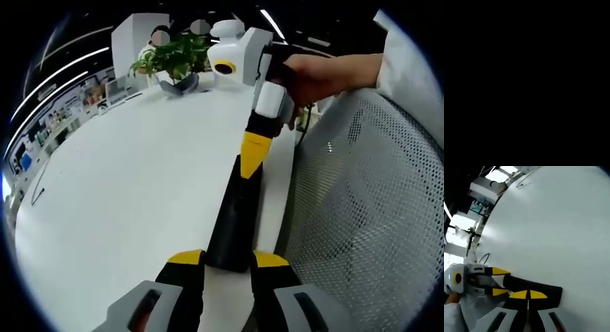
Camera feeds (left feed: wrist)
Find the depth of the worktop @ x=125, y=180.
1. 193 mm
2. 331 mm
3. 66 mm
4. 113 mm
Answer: 1
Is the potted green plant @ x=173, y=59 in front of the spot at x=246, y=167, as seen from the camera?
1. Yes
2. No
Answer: 2
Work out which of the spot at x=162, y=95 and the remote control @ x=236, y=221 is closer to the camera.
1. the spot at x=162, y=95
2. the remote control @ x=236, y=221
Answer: 2
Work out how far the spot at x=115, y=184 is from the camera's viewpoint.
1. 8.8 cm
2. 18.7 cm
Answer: 2
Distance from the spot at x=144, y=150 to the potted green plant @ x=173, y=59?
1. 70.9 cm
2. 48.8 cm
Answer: 2
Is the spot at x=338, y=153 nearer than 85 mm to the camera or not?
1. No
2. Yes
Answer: 1
